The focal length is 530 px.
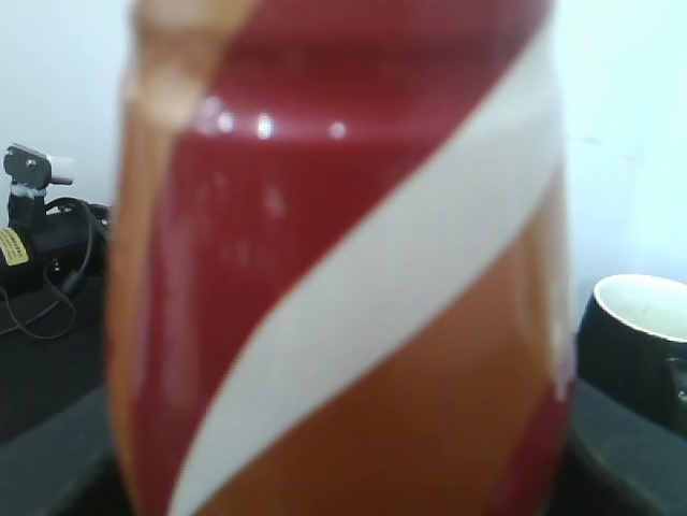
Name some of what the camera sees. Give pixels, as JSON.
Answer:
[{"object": "coffee bottle", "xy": [344, 270]}, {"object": "dark mug", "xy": [644, 334]}]

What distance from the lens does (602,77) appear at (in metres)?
0.431

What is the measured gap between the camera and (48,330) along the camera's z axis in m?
0.418

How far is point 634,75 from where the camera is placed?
0.426 m

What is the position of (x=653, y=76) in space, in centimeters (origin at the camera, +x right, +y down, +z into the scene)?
(24.5, -12.9, 42.4)

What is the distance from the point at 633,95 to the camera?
0.431 m

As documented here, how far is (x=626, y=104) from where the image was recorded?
0.435 metres

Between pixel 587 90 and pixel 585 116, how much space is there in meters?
0.021

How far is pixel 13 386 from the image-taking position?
1.186ft

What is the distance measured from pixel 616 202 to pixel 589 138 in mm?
63

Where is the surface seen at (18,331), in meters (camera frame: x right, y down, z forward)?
(-0.258, 0.074, 0.420)

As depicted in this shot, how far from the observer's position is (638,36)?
41.6 centimetres

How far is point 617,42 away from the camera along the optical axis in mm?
421
